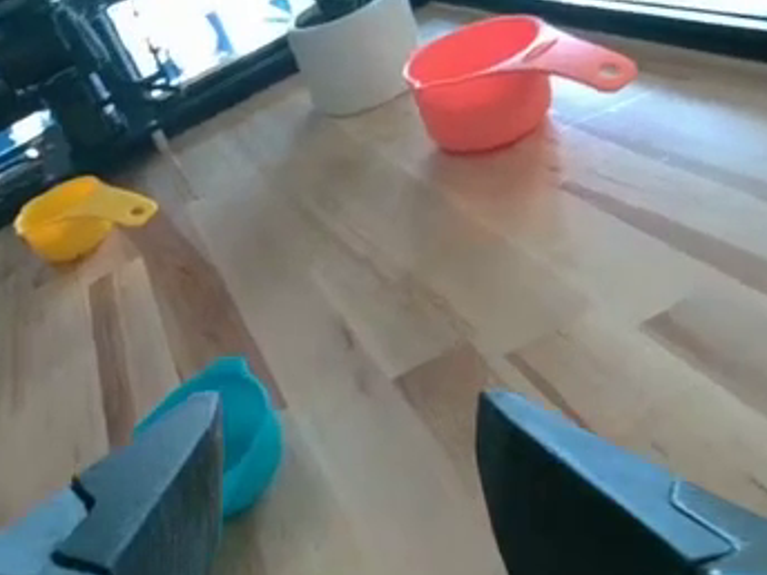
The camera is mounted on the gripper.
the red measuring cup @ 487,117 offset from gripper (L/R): Right 102 millimetres
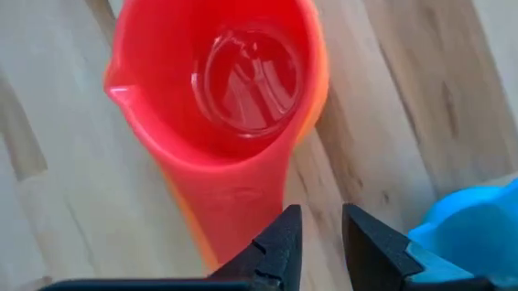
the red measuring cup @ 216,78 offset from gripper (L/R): Left 54 millimetres
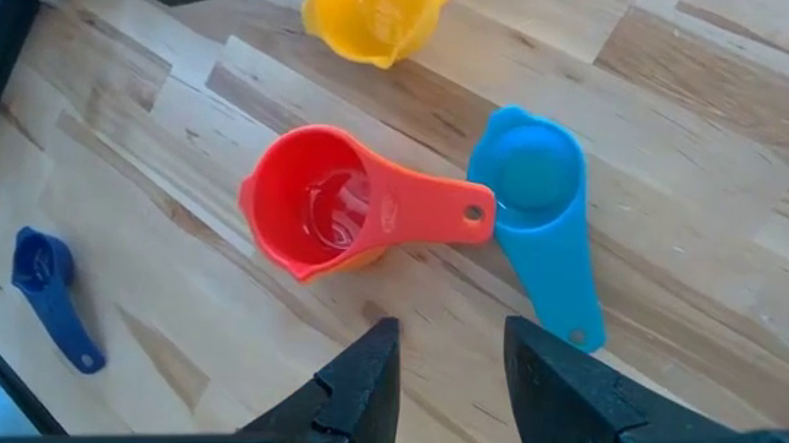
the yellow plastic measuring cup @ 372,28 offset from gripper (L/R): Left 39 millimetres
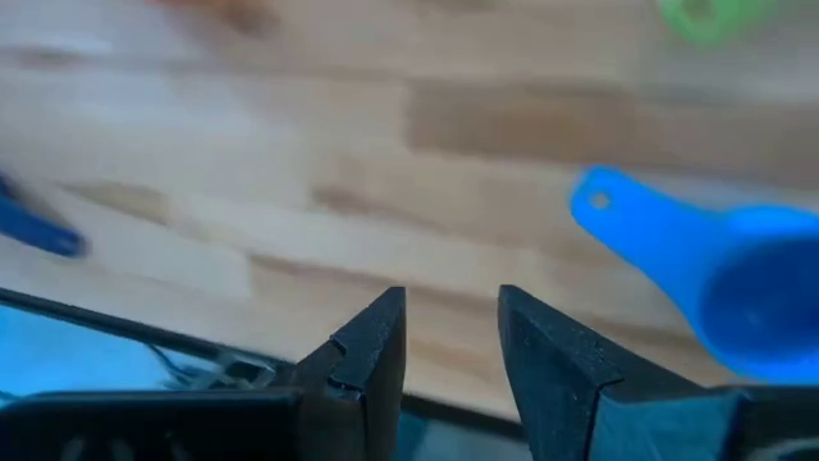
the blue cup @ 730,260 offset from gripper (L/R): Right 123 millimetres
